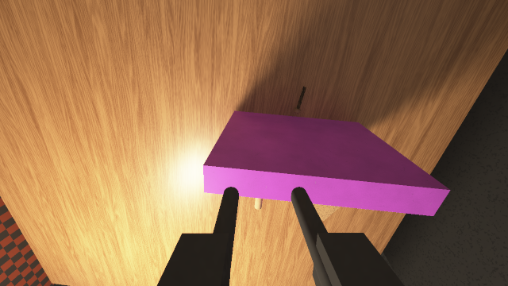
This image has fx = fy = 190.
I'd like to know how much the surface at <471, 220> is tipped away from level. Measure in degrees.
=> 90
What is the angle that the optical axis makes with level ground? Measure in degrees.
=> 65
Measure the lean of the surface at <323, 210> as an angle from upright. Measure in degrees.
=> 90
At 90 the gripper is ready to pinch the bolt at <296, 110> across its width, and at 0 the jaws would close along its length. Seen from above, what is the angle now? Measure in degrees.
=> 78
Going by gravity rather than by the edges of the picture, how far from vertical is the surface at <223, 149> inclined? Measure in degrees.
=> 0
